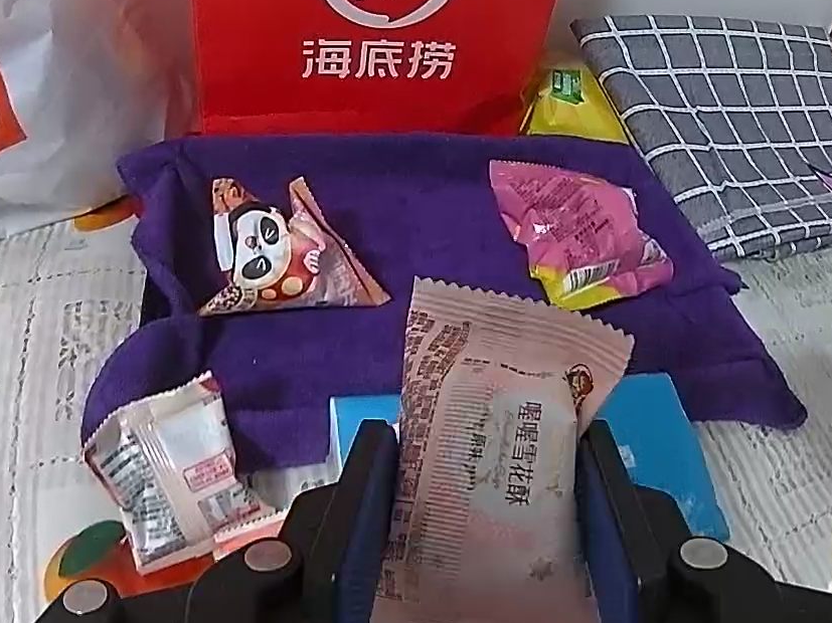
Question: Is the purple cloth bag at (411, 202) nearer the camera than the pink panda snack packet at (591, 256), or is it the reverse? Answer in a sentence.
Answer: Comparing the purple cloth bag at (411, 202) and the pink panda snack packet at (591, 256), the smaller distance from the camera belongs to the pink panda snack packet.

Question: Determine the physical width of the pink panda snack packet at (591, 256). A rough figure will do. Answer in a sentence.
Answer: The pink panda snack packet at (591, 256) has a width of 7 centimeters.

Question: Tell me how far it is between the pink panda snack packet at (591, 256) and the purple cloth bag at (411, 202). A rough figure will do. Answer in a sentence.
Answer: Measured point to point, the pink panda snack packet at (591, 256) and the purple cloth bag at (411, 202) are 13 centimeters apart.

